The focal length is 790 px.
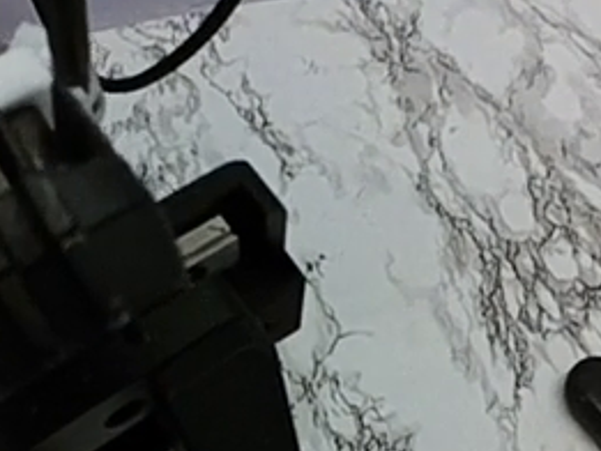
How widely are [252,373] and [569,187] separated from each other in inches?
16.79

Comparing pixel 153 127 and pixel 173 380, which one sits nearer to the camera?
pixel 173 380

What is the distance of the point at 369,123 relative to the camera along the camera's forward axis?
0.52 meters

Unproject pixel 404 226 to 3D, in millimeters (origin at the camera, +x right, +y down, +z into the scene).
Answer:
(61, 0, 470)

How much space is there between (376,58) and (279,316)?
0.43 meters

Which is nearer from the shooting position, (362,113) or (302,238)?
(302,238)

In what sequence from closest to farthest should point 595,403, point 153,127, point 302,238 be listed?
point 595,403 → point 302,238 → point 153,127

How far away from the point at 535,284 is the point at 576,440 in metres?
0.10

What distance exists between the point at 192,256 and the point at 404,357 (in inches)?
11.43

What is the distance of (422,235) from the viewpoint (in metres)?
0.47

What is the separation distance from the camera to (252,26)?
0.58m

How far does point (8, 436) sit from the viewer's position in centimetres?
11.6

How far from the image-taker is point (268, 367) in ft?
0.41

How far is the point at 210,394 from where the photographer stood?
12.3 centimetres

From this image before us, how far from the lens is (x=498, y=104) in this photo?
1.806 ft

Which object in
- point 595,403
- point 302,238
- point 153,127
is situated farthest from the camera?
point 153,127

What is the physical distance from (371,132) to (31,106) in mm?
460

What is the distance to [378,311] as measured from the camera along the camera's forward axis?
429 millimetres

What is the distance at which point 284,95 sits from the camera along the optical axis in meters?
0.54

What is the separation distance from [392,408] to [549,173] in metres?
0.21

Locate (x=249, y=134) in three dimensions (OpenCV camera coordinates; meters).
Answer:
(-0.032, -0.058, 0.508)

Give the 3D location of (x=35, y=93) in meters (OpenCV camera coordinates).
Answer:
(-0.023, -0.012, 0.067)

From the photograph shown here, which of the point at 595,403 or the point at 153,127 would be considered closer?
the point at 595,403
